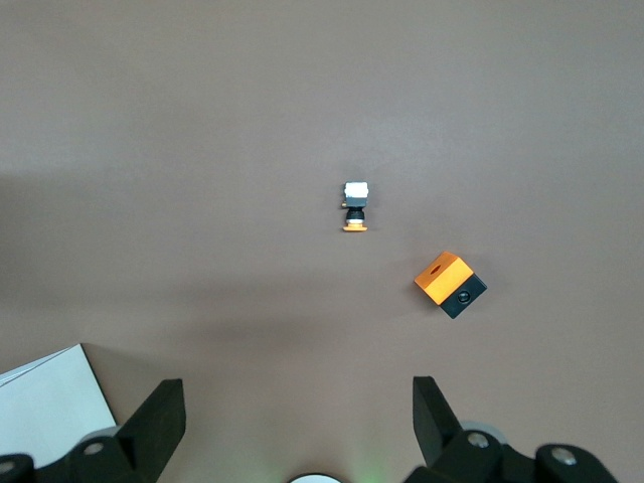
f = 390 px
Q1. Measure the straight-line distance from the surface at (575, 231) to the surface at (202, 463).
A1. About 30.0 inches

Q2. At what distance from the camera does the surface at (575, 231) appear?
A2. About 25.0 inches

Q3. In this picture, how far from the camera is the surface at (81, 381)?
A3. About 25.2 inches

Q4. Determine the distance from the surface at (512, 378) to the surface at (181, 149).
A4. About 26.8 inches

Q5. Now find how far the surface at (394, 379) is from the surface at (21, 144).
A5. About 29.4 inches

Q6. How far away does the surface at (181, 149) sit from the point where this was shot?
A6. About 25.1 inches

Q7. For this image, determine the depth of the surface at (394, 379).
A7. About 26.5 inches

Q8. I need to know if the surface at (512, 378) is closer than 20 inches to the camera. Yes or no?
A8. No

